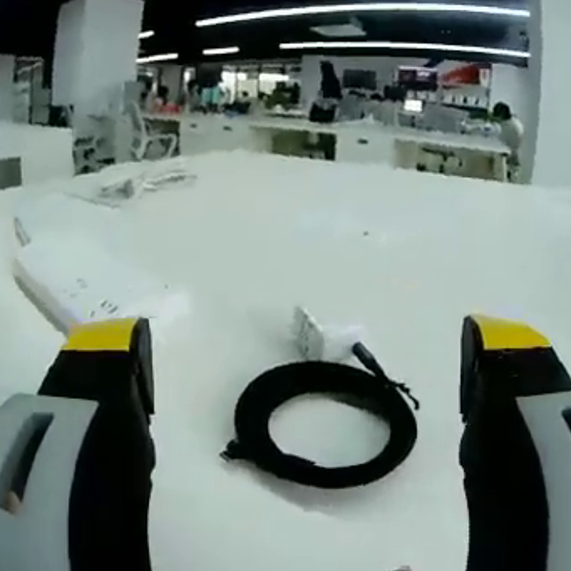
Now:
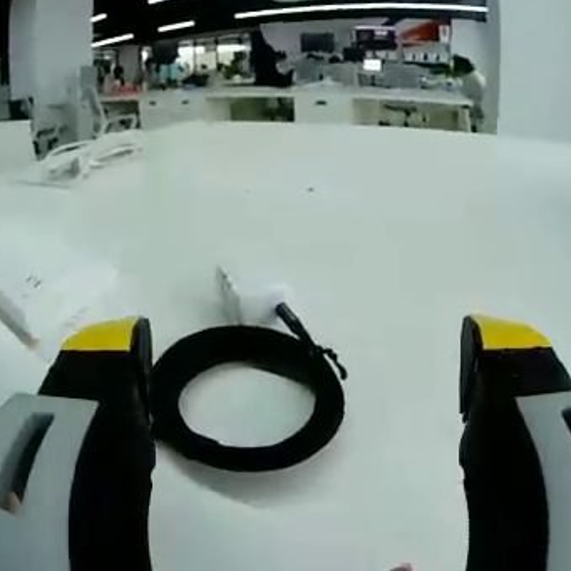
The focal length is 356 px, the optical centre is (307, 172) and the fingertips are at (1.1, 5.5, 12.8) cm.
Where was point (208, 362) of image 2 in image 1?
[291, 392]
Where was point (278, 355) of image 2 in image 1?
[355, 388]
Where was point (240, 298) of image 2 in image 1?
[323, 338]
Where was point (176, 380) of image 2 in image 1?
[264, 407]
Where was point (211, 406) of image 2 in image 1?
[297, 430]
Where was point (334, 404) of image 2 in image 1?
[407, 431]
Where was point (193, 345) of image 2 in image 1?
[277, 377]
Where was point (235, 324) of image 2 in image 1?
[314, 359]
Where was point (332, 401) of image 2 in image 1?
[405, 429]
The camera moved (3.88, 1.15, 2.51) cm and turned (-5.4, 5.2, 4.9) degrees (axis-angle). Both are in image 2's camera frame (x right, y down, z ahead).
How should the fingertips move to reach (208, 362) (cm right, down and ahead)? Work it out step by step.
In image 1: (291, 392)
Lens distortion: too large to triangulate
Depth by eye ≈ 17.1 cm
Right of the camera ≈ -5.5 cm
Down from the camera ≈ 10.6 cm
From the fingertips = (right, down, depth) − fingertips = (-5.5, 10.6, 17.1) − (1.1, 5.5, 12.8) = (-6.6, 5.1, 4.3) cm
Would the fingertips close on that exact spot? no
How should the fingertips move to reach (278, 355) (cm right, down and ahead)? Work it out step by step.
In image 1: (355, 388)
Lens distortion: too large to triangulate
Depth by eye ≈ 17.5 cm
Right of the camera ≈ -1.6 cm
Down from the camera ≈ 10.0 cm
From the fingertips = (right, down, depth) − fingertips = (-1.6, 10.0, 17.5) − (1.1, 5.5, 12.8) = (-2.7, 4.5, 4.7) cm
Would the fingertips close on that exact spot? no
